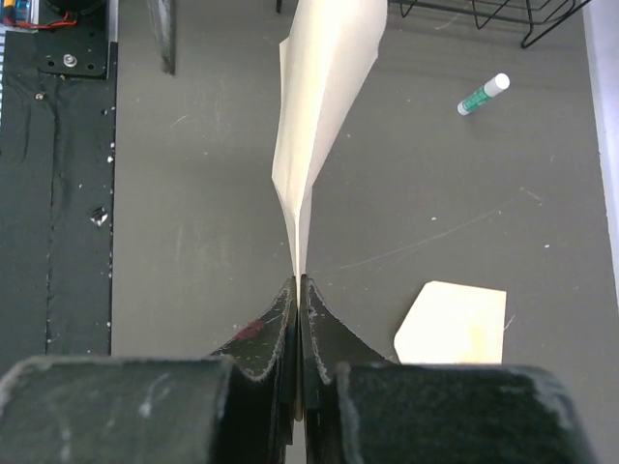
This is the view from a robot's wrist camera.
Prompt: Sideways move to line up with the green-and-white glue stick, please. Measure in inches. Positive means right.
Response: 9.4

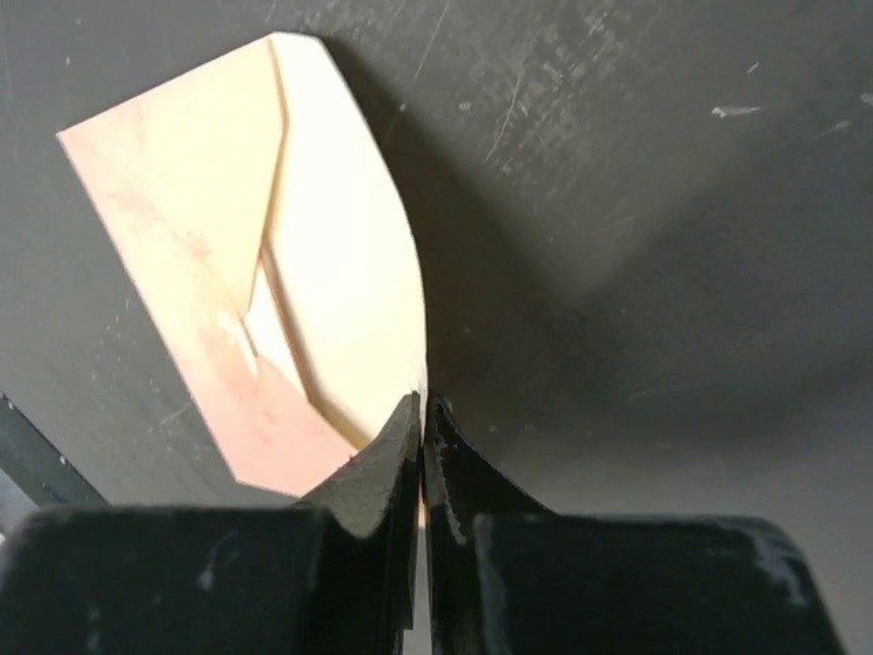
Prompt: Sideways move to line up with the envelope, please. Measure in inches. Use signs: + is right.
Response: -2.1

